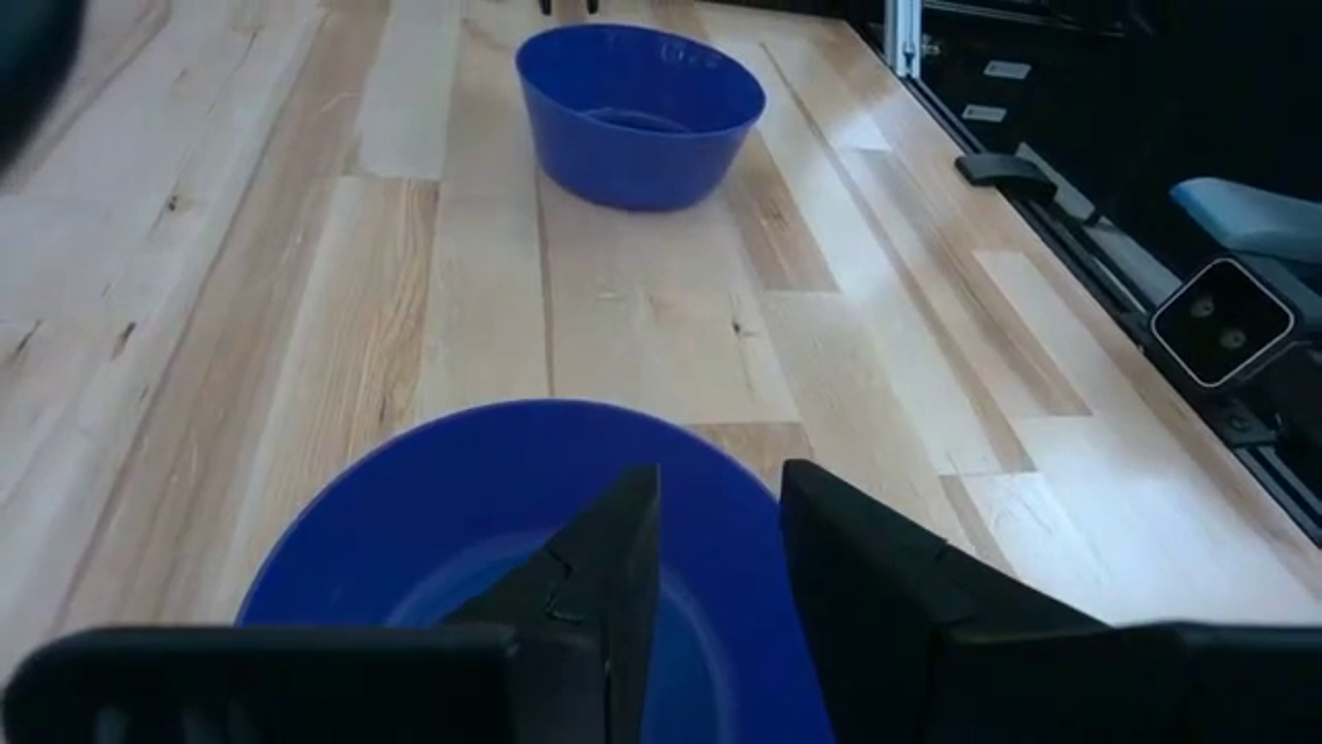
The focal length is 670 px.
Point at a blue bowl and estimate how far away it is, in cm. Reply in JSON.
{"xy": [645, 104], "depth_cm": 37.7}
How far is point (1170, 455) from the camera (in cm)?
26.5
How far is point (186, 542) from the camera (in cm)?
17.6
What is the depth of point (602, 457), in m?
0.179
